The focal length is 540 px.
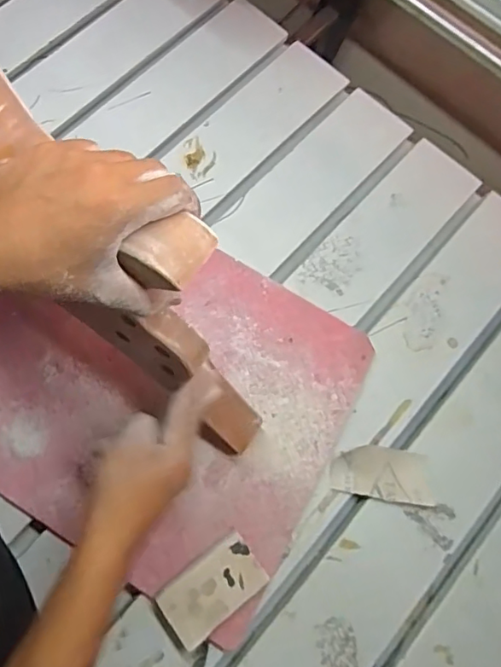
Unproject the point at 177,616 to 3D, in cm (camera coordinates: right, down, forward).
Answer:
(-7.4, 24.2, 51.6)

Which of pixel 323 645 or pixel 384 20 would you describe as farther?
pixel 384 20

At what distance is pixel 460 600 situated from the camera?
0.61m

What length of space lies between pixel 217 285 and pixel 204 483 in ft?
0.67

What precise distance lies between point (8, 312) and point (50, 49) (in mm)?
357

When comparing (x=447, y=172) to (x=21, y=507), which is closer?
(x=21, y=507)

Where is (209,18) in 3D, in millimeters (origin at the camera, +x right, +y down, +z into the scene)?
(-59, -430, 685)

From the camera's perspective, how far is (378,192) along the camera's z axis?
69.1 cm

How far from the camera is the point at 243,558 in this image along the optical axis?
1.783 feet

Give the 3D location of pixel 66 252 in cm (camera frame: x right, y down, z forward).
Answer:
(-10.7, -4.8, 29.2)

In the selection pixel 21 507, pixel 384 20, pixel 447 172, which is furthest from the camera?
pixel 384 20

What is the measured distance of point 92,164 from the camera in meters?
0.29

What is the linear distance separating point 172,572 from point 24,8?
2.293ft

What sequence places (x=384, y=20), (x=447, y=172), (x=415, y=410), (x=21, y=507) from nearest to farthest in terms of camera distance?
(x=21, y=507)
(x=415, y=410)
(x=447, y=172)
(x=384, y=20)

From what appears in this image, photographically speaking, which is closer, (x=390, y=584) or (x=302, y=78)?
(x=390, y=584)

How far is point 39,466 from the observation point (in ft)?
1.72

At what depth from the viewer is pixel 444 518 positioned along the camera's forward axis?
0.62 meters

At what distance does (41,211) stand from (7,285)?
0.157ft

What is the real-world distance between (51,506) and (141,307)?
28.9cm

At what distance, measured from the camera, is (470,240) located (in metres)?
0.70

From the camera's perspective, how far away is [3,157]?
306 mm

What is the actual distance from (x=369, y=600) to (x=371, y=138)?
20.15 inches

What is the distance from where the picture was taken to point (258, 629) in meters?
0.56
